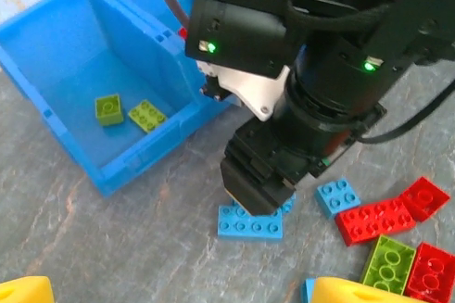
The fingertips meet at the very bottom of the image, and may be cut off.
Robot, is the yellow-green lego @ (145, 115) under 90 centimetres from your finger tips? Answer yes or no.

yes

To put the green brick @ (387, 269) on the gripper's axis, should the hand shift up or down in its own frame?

In the gripper's own frame, pointing straight at the green brick @ (387, 269) requires the gripper to move down.

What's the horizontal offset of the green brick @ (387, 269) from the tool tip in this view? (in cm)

The lateral offset of the green brick @ (387, 269) from the gripper fingertips is 19.0 centimetres to the right.

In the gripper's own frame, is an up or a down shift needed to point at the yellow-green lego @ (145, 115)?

For pointing at the yellow-green lego @ (145, 115), the required vertical shift in the end effector's frame is down.

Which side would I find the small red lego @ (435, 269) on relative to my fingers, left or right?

Compared with the jaws, the small red lego @ (435, 269) is off to the right.

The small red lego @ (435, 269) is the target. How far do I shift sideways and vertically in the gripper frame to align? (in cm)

To line the gripper up with the small red lego @ (435, 269) in its own frame, it should move 23.1 centimetres to the right and 16.2 centimetres down.

